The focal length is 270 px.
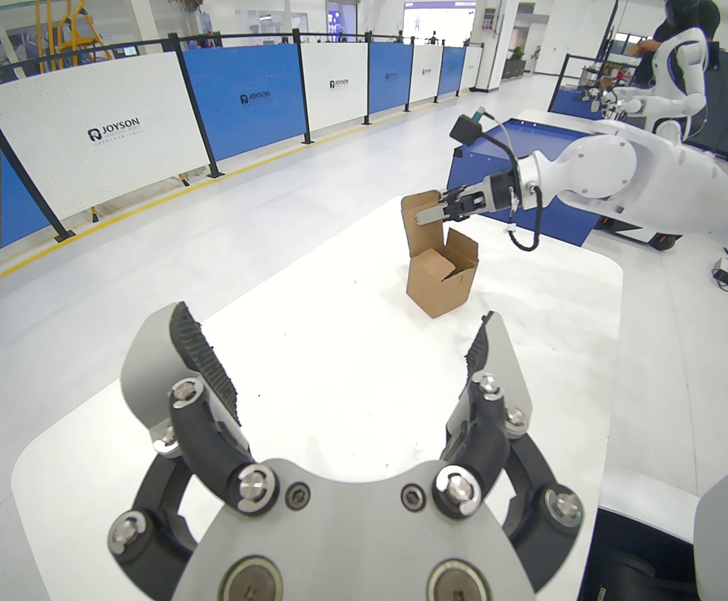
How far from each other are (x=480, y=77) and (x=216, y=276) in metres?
7.114

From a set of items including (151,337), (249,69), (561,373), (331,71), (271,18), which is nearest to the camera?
(151,337)

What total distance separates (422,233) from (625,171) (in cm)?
26.9

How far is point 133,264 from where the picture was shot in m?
1.715

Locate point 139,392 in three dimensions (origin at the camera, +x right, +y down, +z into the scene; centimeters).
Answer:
(-5.9, 2.4, 7.3)

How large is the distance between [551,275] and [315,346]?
50.8cm

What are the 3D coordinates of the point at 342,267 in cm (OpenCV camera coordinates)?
(-2.5, -8.2, 58.2)

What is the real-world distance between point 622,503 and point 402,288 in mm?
704

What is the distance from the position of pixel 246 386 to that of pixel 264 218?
6.505 feet

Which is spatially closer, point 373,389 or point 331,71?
point 373,389

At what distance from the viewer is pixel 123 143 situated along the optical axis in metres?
2.069

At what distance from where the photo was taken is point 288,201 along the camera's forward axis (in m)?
2.311

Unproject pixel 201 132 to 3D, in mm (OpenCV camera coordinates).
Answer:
(-1449, -1653, 2505)

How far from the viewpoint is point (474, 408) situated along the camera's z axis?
0.080 meters

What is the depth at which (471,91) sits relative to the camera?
228.51 inches

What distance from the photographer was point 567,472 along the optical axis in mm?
304

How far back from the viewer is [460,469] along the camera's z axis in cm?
6.2

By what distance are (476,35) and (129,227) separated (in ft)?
23.481

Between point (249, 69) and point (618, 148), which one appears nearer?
point (618, 148)

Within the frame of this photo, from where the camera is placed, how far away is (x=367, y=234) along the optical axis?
67.3cm

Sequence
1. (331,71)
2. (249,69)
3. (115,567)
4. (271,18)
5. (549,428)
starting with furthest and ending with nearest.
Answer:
(271,18) > (331,71) > (249,69) > (549,428) > (115,567)

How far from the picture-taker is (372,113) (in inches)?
164.12

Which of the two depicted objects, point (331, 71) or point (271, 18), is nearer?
point (331, 71)
